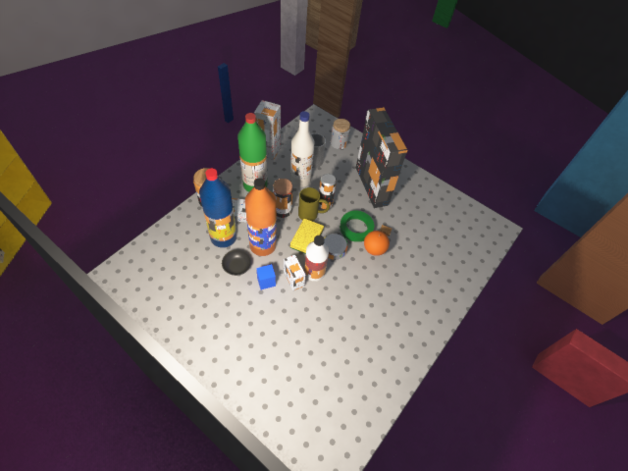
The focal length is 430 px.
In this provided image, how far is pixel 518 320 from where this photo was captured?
7.625 ft

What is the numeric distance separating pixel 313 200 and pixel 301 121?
27.5 cm

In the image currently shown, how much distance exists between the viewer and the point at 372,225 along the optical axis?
145.5 cm

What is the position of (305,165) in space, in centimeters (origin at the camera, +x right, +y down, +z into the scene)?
(-2.9, -24.0, 146.7)

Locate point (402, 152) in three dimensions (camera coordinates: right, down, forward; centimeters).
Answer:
(27.2, -25.4, 131.3)

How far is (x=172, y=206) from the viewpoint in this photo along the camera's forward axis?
8.510ft

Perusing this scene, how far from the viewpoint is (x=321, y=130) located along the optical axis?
5.690 feet

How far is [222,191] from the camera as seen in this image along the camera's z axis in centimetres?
119.8

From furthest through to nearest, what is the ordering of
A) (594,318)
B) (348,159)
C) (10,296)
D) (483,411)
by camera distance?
(594,318)
(10,296)
(483,411)
(348,159)

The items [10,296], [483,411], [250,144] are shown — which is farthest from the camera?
[10,296]

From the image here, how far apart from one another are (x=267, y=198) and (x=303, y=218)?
0.976 feet

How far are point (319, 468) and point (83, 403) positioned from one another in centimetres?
139.3

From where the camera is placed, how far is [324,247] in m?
1.231

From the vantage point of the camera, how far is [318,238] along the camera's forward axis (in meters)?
1.210

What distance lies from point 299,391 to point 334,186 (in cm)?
64.4

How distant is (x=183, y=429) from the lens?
191.4cm

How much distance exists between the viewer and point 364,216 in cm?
147.3

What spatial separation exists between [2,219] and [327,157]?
5.813 feet

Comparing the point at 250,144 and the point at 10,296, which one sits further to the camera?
the point at 10,296

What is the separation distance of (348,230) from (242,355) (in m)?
0.530

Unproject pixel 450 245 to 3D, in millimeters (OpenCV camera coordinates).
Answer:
(465, 35, 1458)

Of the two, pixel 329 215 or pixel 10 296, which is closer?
pixel 329 215

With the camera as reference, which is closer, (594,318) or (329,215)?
(329,215)
